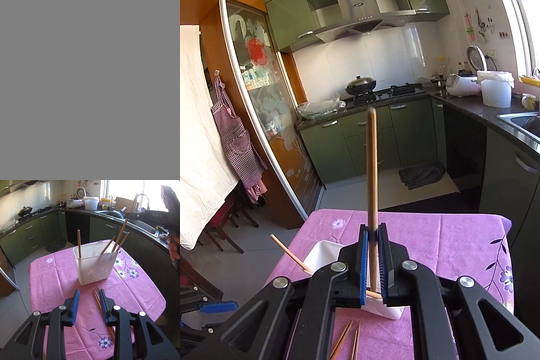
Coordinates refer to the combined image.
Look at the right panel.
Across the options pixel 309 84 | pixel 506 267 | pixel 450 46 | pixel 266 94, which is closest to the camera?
pixel 506 267

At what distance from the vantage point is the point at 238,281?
4.119 feet

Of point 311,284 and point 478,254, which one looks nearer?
point 311,284

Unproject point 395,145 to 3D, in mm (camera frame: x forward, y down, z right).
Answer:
(1767, -339, 346)

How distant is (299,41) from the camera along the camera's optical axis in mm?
1351

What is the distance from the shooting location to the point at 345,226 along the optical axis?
525 millimetres

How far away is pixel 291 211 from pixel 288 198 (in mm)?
158

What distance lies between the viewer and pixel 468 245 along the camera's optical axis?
35.1 centimetres

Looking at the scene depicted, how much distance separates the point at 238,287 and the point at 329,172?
152.0 cm

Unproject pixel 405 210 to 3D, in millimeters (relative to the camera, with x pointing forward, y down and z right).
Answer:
(1488, 253, 372)

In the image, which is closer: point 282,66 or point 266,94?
point 266,94

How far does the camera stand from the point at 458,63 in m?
1.371

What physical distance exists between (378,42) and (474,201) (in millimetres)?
1883

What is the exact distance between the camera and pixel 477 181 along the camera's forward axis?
99.6cm

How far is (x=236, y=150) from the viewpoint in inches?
43.08

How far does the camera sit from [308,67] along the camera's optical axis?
5.913ft

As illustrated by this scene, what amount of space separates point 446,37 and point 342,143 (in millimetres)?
1674
